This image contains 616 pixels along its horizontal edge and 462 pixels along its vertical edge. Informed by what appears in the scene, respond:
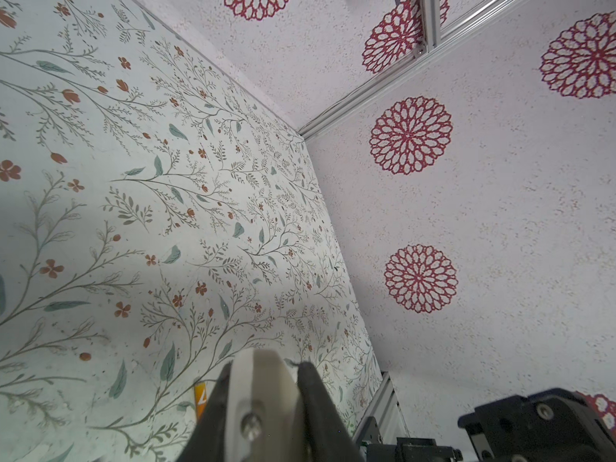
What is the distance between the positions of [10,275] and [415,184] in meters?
0.811

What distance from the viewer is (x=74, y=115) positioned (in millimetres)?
227

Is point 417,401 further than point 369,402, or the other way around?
point 417,401

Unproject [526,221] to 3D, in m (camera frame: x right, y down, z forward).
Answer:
(0.485, -0.021, 0.670)

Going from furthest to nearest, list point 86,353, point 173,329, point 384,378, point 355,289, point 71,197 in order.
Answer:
point 355,289, point 384,378, point 173,329, point 71,197, point 86,353

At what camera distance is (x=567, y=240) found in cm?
64.0

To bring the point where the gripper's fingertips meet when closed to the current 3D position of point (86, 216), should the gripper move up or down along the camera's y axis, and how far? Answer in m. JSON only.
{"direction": "up", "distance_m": 0.063}

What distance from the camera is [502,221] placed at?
27.08 inches

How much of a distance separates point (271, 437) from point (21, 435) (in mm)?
198

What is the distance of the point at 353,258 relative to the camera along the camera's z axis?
833 mm

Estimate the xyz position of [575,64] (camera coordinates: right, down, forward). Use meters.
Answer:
(0.562, -0.334, 0.651)

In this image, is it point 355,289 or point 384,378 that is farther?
point 355,289

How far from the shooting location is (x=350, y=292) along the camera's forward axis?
73.3 cm

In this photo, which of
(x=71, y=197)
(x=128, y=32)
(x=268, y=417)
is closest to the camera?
(x=268, y=417)

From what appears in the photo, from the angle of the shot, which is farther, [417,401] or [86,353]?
[417,401]

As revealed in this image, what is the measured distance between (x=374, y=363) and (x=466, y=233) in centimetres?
38.5

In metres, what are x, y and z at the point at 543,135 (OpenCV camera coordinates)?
(0.514, -0.199, 0.666)

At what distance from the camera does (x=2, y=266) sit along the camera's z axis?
0.149 meters

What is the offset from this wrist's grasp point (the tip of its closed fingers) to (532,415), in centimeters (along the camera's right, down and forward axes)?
(12.8, 3.8, 6.0)

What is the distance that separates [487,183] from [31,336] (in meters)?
0.848

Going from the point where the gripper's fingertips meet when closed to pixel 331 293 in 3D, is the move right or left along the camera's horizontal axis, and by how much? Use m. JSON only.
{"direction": "right", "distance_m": 0.065}

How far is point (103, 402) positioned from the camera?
0.178 meters

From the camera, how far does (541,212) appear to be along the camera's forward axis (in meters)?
0.659

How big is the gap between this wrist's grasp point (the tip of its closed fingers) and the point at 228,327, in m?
0.243

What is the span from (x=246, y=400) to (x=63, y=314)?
0.663 feet

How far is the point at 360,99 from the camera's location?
2.696 feet

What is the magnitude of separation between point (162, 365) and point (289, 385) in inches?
8.35
